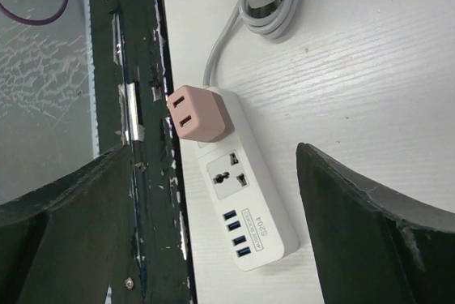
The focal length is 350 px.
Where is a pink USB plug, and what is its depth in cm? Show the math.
Location: (197, 109)
Edge pixels: (188, 86), (209, 142)
Apparent size = √((209 - 188)² + (142 - 86)²) = 60 px
Actual size ≈ 5.0 cm
Depth = focal length · actual size / apparent size = 350 · 5.0 / 60 = 29.2 cm
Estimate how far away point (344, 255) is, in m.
0.09
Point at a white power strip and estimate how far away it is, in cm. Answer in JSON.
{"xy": [261, 237], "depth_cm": 27.8}
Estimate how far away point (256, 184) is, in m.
0.29
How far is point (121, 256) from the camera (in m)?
0.39
